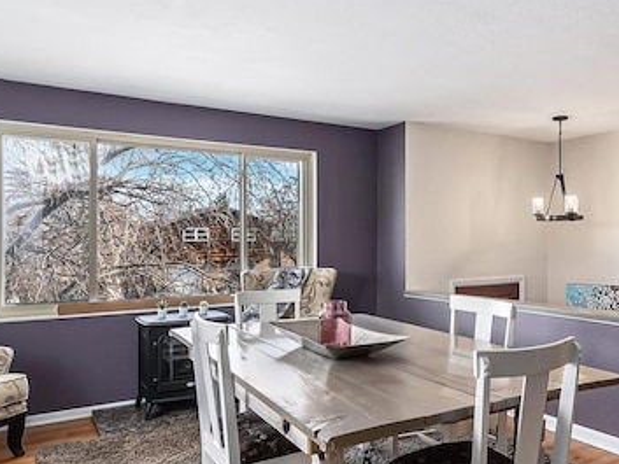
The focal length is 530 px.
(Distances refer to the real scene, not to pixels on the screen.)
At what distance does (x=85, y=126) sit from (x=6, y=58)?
0.73m

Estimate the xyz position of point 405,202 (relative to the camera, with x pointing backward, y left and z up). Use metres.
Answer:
(-4.64, -0.86, 0.26)

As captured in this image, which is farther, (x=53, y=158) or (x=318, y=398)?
(x=53, y=158)

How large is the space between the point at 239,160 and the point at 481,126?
86.2 inches

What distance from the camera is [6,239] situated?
3840mm

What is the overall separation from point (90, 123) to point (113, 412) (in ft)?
6.74

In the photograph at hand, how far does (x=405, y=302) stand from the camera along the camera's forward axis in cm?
454

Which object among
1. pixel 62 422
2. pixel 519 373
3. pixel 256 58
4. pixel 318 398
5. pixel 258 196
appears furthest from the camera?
pixel 258 196

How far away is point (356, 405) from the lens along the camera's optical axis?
157 cm

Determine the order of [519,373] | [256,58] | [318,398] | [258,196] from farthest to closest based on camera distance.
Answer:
[258,196] > [256,58] > [318,398] > [519,373]

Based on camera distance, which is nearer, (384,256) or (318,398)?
(318,398)

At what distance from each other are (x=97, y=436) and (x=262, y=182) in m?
2.28

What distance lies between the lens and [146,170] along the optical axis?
4.25 m

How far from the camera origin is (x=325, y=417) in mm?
1479

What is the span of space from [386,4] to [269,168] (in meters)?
2.44

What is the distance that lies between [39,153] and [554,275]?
15.8 feet

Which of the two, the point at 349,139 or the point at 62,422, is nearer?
the point at 62,422

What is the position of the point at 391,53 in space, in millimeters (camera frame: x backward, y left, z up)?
(-3034, -478, 1007)

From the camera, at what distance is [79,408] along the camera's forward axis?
3909mm

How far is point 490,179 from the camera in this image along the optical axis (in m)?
5.07

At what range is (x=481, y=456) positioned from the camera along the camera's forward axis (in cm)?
138

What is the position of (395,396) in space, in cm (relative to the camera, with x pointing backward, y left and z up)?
(-164, -27, -52)

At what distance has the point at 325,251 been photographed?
481cm
